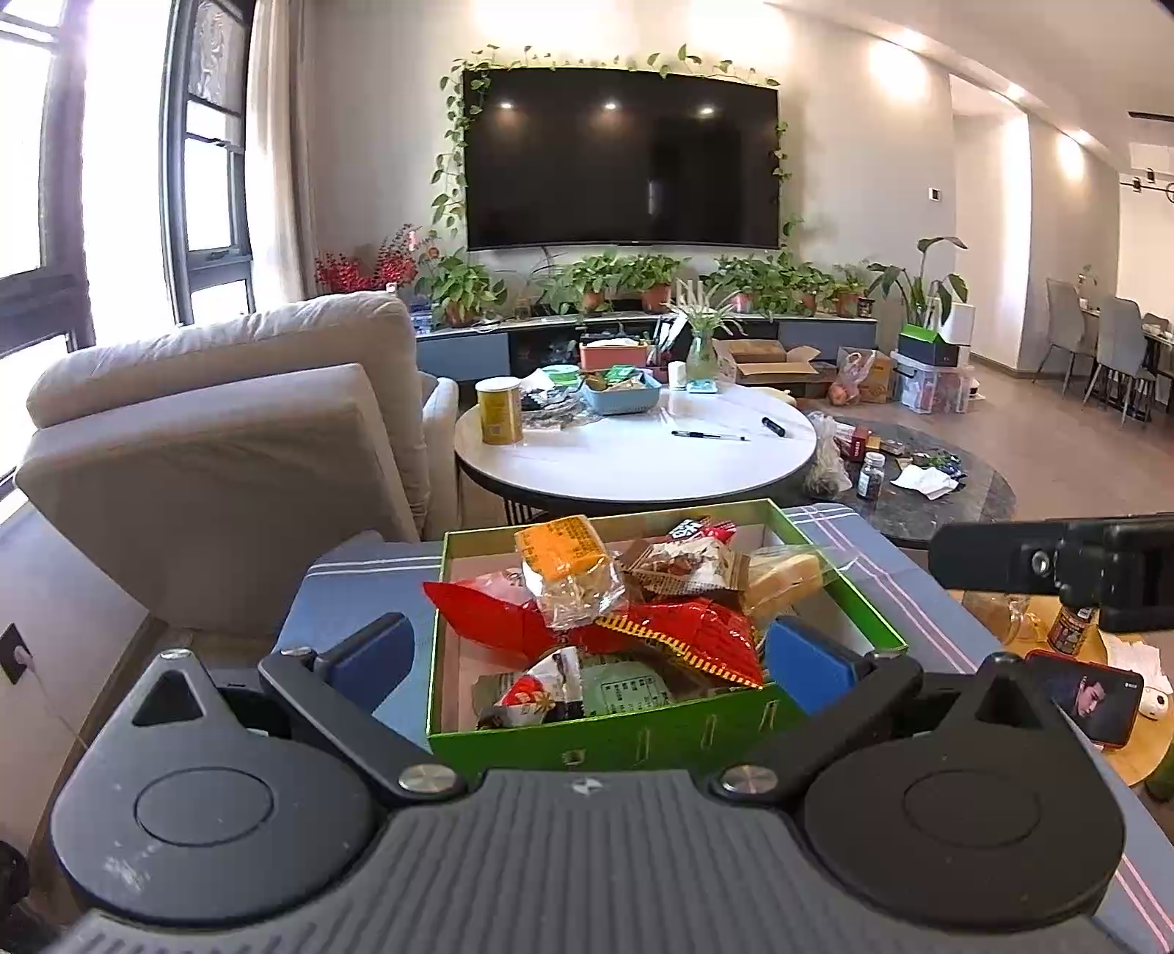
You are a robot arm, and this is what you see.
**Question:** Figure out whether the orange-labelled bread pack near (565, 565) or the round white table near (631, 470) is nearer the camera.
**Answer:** The orange-labelled bread pack is closer.

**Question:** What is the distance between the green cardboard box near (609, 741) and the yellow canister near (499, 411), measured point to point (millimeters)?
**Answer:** About 847 millimeters apart.

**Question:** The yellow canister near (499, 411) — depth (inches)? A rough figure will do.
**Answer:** Depth: 41 inches.

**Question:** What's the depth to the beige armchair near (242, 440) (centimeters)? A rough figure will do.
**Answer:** The depth is 49 centimeters.

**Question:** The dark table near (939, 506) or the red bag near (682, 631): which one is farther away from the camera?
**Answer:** The dark table, it's more distant.

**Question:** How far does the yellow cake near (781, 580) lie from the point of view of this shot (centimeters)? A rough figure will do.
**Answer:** It's about 33 centimeters away.

